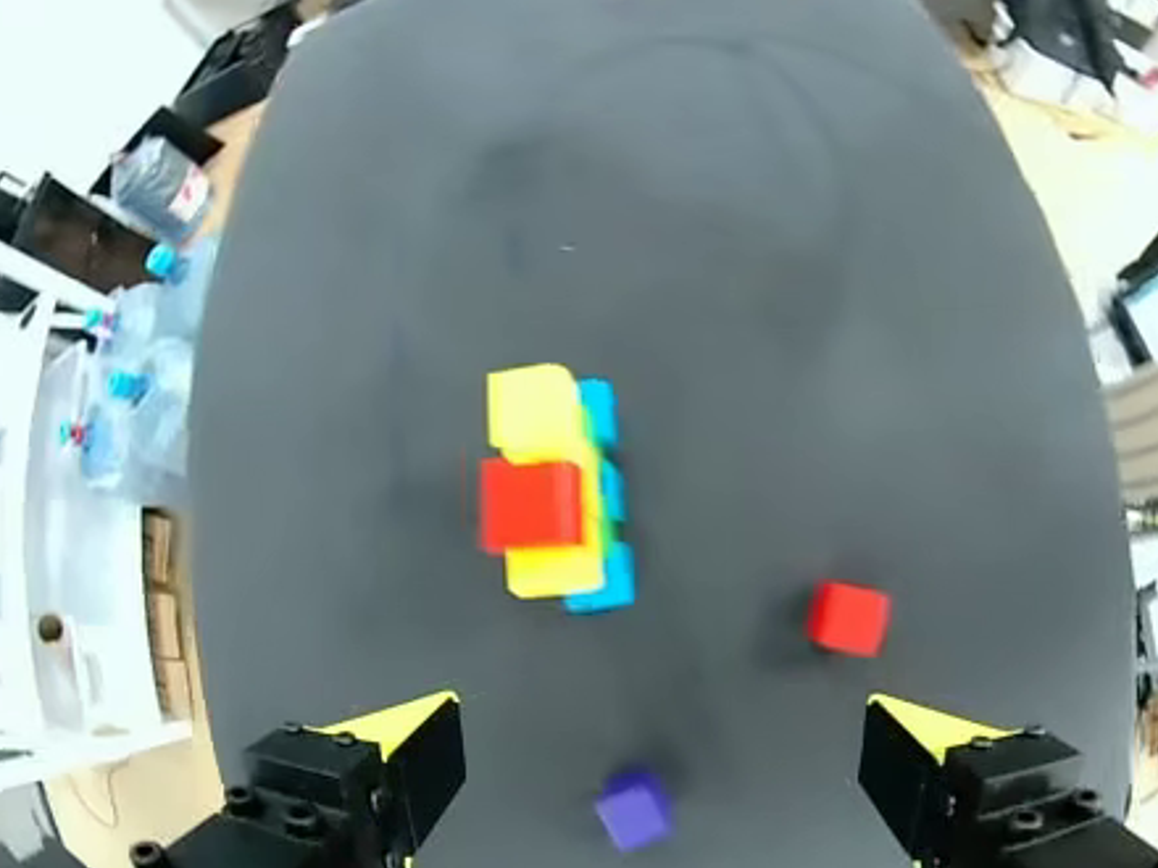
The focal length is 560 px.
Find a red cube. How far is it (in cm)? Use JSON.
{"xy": [532, 501], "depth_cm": 18.1}
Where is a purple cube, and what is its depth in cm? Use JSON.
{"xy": [630, 806], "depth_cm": 25.3}
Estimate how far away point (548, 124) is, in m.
0.332
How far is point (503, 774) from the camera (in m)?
0.287
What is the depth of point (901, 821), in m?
0.077
